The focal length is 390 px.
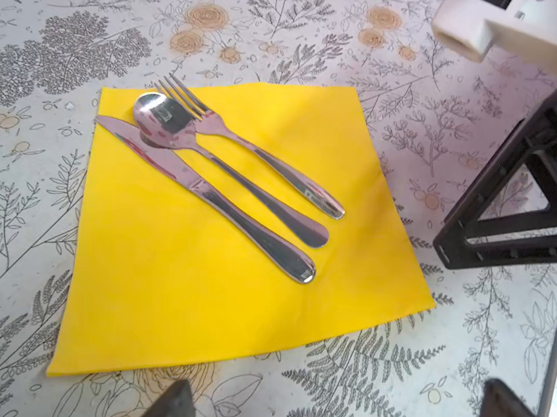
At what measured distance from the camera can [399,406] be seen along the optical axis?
8.46 inches

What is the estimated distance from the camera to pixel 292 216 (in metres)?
0.27

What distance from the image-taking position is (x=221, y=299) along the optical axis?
239 millimetres

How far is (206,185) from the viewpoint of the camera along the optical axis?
0.905 ft

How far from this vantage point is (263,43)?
1.178 ft

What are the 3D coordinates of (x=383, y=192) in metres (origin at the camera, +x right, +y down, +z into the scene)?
(0.078, -0.011, 0.278)

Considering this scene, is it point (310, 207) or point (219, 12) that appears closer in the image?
point (310, 207)

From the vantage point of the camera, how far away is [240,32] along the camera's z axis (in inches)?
14.33

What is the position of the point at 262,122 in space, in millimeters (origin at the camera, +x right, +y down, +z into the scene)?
(-11, -63, 307)

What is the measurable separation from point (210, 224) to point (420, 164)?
0.545 feet

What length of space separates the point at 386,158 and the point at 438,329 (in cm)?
12.6

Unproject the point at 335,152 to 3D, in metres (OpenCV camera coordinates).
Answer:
(0.045, -0.041, 0.296)

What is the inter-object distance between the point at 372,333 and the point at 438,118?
19.1 centimetres

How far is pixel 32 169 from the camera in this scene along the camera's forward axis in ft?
0.92

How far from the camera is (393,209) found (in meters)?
0.27

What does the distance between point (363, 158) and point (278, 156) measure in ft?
0.21

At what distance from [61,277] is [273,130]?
0.16 meters

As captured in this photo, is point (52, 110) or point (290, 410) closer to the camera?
point (290, 410)

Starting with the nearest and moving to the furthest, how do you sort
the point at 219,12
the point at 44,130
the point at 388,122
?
the point at 44,130 < the point at 388,122 < the point at 219,12

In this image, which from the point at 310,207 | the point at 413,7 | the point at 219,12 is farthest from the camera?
the point at 413,7

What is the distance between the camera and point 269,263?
0.824 feet

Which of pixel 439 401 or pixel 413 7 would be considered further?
pixel 413 7

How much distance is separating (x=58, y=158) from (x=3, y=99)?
0.224ft
